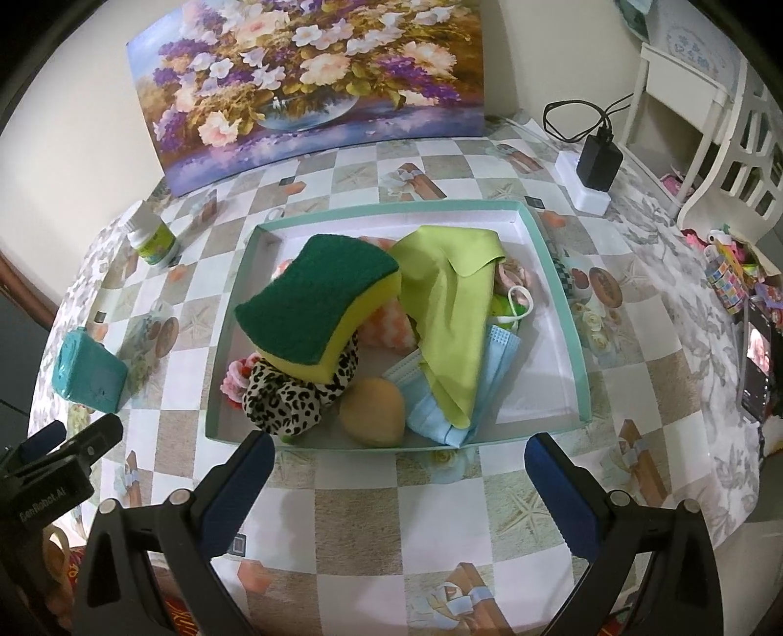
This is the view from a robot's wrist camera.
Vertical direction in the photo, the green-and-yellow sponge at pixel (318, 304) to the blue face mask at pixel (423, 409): down.
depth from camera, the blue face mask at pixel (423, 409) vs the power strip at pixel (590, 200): closer
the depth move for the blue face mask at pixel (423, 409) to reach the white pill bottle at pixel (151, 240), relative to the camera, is farther
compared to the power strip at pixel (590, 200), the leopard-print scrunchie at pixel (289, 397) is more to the left in this shot.
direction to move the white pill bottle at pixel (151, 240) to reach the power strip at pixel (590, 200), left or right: right
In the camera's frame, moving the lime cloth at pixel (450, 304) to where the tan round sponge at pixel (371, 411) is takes 2.1 in left, 2.8 in down and 0.9 in back.
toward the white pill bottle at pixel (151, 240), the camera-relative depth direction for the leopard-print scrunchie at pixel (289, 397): farther
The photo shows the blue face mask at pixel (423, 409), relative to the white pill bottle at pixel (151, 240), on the right.
